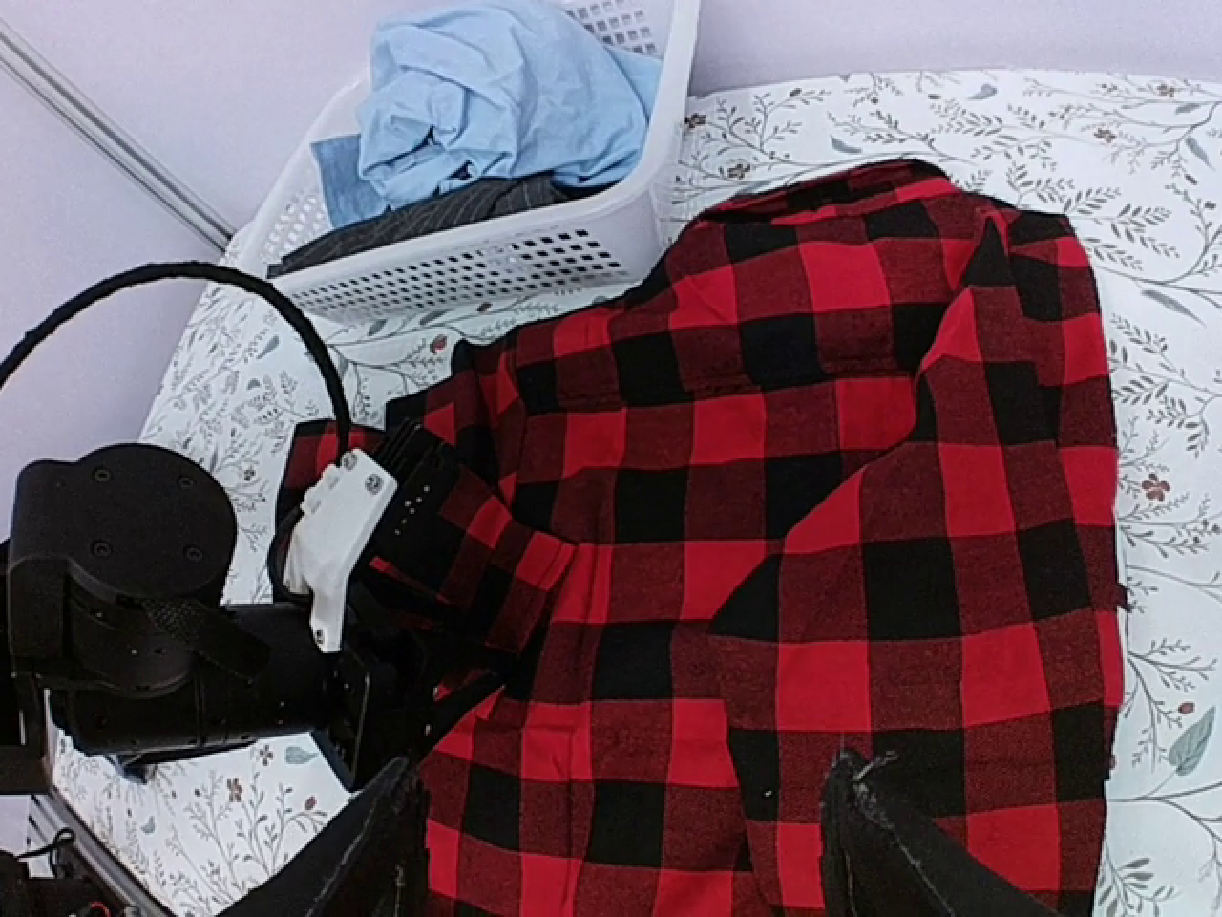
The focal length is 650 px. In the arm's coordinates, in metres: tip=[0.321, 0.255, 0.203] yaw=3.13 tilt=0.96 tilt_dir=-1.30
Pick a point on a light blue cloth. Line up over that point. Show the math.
Light blue cloth: at (499, 86)
Spot straight below the gripper: (783, 762)
Error right in the picture ≈ -0.107 m
Error up in the picture ≈ 0.386 m
Picture right, in the arm's axes = (cos(yaw), sin(yaw)) = (cos(3.13), sin(3.13)) = (-1.000, 0.012)
Picture up, in the arm's axes = (-sin(yaw), cos(yaw)) = (-0.012, -1.000)
Move = error right × picture right + error up × picture up = -0.107 × (-1.000, 0.012) + 0.386 × (-0.012, -1.000) = (0.102, -0.387) m
Target = tip + move = (0.321, 0.255) + (0.102, -0.387) = (0.423, -0.132) m
Distance to move = √(0.102² + (-0.387)²) = 0.400 m
Lined up before moving (within 0.02 m)? 0.400 ≥ 0.02, so no
